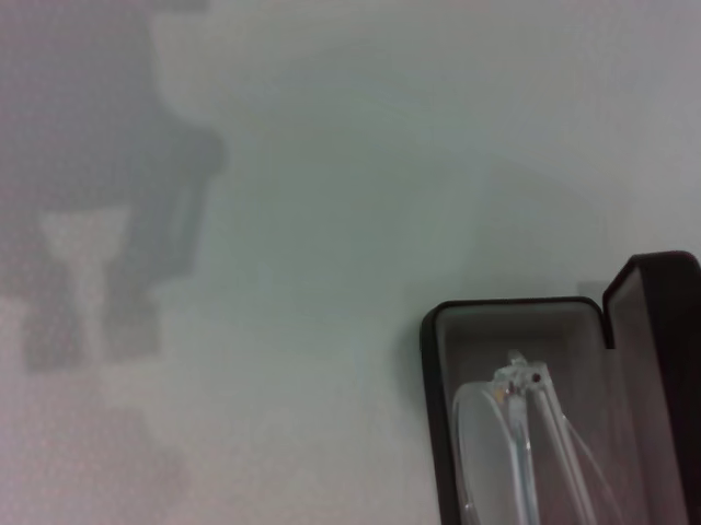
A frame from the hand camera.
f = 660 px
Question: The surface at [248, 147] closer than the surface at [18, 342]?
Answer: no

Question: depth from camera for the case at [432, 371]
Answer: 24.2 centimetres

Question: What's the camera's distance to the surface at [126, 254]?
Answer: 23.9 centimetres

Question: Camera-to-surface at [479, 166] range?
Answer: 28.5 centimetres

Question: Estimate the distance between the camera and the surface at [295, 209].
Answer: 26.0 centimetres

